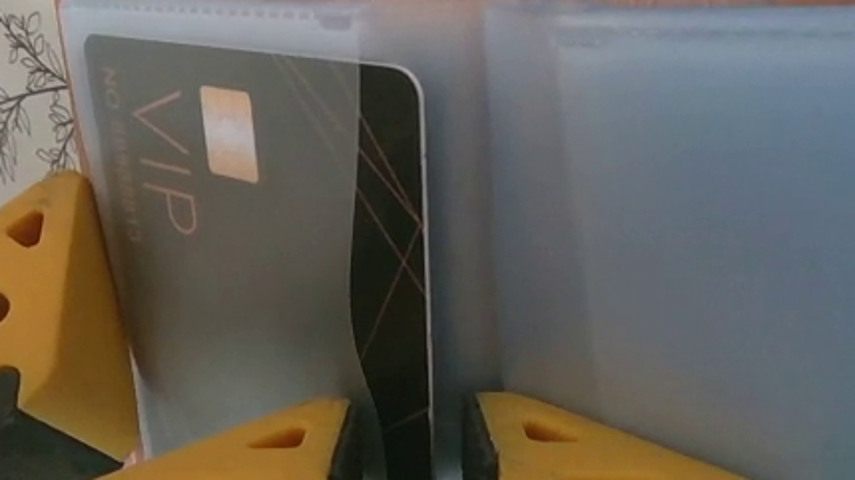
[INFO] the dark card near 270,249 height off gripper centerline, wrist view (centimeters; use signs: + is up): +1.7
[INFO] the dark card near 270,249 left/right from fingers (centimeters; positive means right): -1.8
[INFO] the dark card near 270,249 forward separation from the jaw tips along the gripper's pointing direction (centimeters): 1.3
